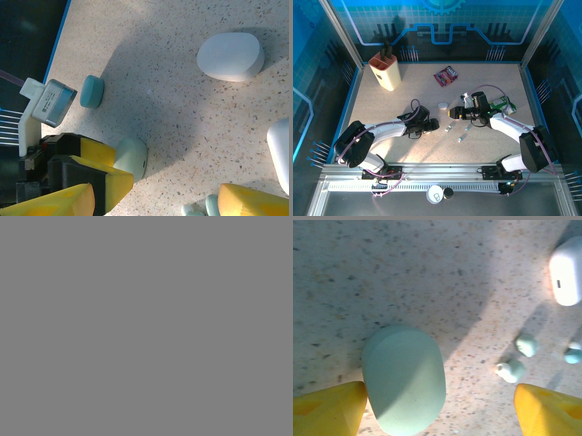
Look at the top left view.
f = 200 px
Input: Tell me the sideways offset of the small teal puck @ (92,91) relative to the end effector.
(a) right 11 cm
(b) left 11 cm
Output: (b)
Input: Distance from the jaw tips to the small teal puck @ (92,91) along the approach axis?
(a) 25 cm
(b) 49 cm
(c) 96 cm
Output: (a)
